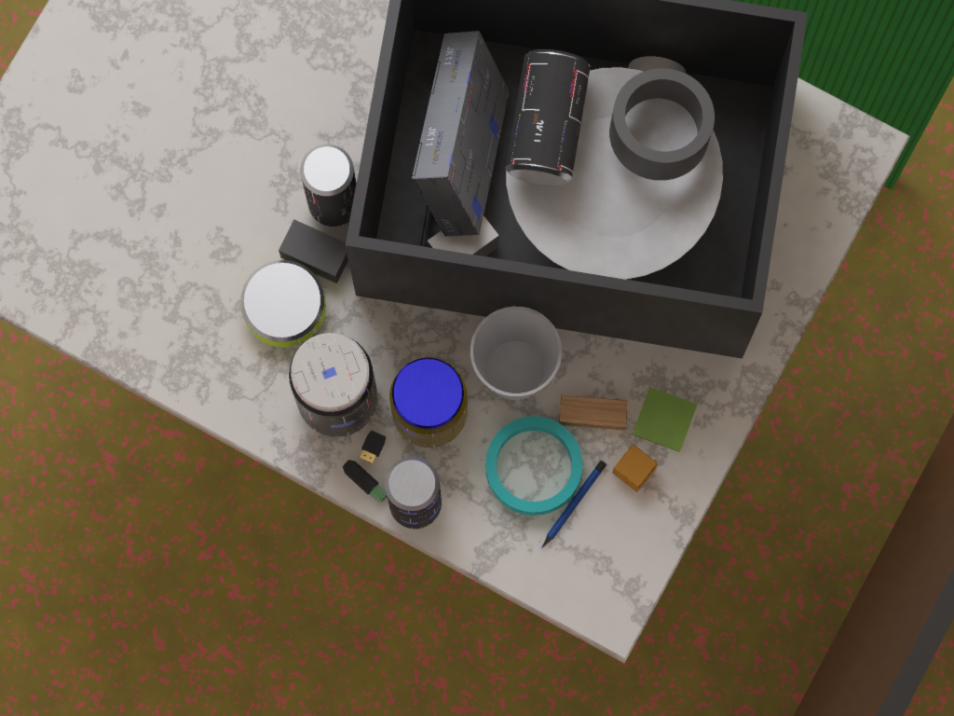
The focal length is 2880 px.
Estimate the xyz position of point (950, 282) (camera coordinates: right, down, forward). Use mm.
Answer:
(604, -97, 3676)

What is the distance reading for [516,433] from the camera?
9.549 feet

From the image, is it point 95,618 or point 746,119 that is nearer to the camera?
point 746,119

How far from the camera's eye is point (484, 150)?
290.4 cm

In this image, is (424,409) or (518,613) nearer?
(424,409)

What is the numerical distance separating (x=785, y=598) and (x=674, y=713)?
0.201 metres

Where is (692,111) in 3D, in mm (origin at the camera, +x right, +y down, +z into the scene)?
(213, -243, 2846)

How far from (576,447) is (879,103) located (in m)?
0.758

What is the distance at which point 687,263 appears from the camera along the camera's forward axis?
295.3 cm

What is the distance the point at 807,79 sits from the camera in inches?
136.82

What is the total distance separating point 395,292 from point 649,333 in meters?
0.259

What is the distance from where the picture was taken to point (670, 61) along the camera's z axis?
2926mm

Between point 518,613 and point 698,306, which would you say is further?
point 518,613

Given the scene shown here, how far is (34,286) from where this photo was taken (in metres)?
2.954

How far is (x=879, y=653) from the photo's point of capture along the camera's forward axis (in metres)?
2.794

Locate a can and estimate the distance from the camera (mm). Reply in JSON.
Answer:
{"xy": [548, 117], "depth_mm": 2799}

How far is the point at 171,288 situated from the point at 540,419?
40.3 cm

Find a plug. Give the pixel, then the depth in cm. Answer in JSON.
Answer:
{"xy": [363, 480], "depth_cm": 290.1}

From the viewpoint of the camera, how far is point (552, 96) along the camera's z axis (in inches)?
110.32
